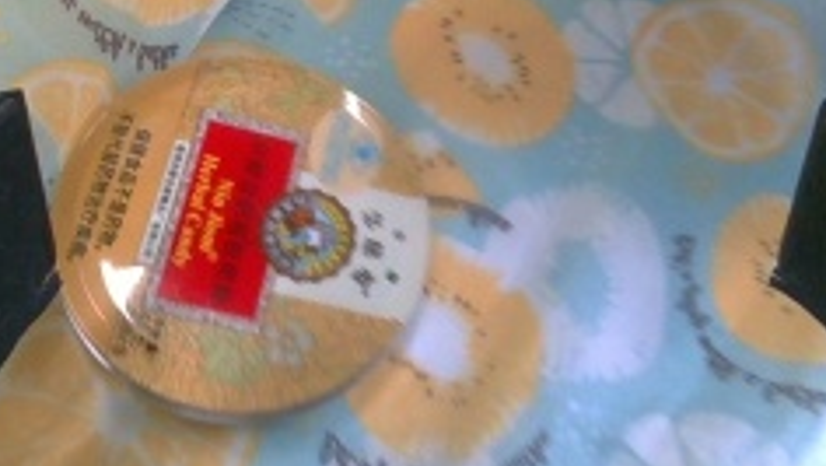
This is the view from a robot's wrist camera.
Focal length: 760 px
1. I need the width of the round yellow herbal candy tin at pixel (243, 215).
My estimate is 6.9 cm.
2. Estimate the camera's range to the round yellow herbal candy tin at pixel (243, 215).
I'd estimate 14.1 cm.
